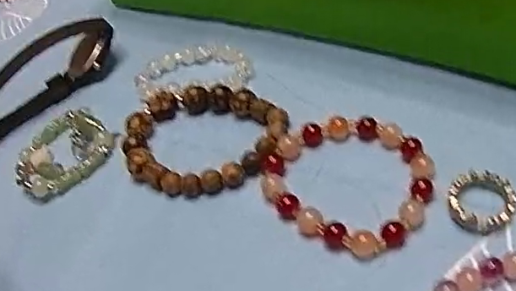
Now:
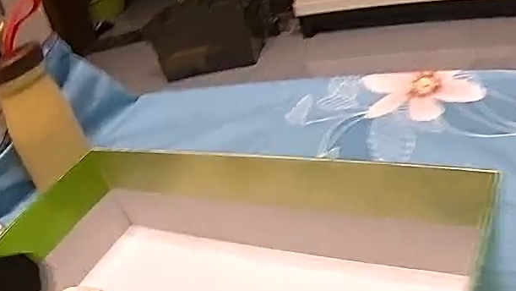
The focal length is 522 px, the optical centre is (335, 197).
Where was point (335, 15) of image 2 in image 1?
out of view
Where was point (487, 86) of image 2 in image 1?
out of view
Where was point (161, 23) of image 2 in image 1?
out of view
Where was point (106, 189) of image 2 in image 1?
out of view
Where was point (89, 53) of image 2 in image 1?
out of view
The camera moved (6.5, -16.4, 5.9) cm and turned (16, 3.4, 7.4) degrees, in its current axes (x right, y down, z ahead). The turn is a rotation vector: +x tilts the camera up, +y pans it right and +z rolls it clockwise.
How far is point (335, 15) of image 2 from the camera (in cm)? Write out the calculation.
In image 1: out of view, so can't triangulate
Estimated depth ~ 183.4 cm
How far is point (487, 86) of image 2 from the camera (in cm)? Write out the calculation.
In image 1: out of view, so can't triangulate
Estimated depth ~ 44.4 cm
